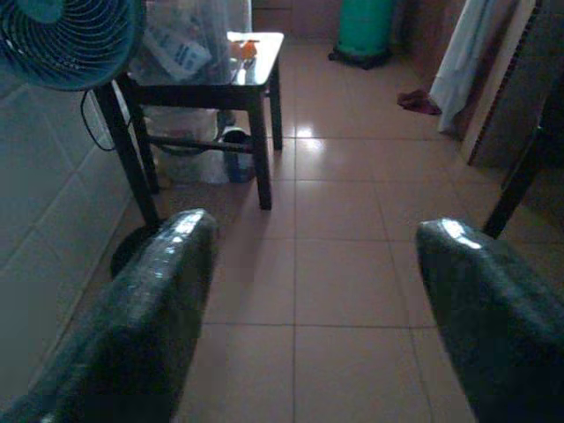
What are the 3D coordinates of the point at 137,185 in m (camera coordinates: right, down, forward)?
(-0.333, -0.050, 0.825)

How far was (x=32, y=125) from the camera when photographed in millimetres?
737

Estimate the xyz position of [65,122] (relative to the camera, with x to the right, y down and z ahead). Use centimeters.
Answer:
(-51.1, -20.1, 84.1)

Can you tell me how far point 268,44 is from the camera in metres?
1.062

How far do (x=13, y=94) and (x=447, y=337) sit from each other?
860mm

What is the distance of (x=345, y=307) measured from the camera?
89.2cm

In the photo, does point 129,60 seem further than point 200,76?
No

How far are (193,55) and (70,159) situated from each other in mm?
389

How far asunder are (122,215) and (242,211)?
377 millimetres

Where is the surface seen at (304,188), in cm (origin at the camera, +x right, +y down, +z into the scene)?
(7.6, -6.4, 121.7)

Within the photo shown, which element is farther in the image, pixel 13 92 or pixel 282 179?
pixel 282 179

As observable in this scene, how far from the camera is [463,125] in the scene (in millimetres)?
1408

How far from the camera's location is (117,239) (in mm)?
1060

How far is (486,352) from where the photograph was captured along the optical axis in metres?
0.070

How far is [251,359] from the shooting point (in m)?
0.812

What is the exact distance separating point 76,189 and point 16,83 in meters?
0.273

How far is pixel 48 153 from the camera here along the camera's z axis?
0.786m

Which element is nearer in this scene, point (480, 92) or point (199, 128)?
point (199, 128)

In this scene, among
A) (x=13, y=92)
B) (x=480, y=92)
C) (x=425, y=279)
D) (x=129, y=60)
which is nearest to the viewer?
(x=425, y=279)

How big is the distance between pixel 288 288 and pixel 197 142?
0.477 meters

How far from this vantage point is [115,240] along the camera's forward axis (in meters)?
1.059

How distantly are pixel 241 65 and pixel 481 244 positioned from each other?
95.2 cm

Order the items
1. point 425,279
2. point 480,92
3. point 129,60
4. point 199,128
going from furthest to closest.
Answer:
1. point 480,92
2. point 199,128
3. point 129,60
4. point 425,279
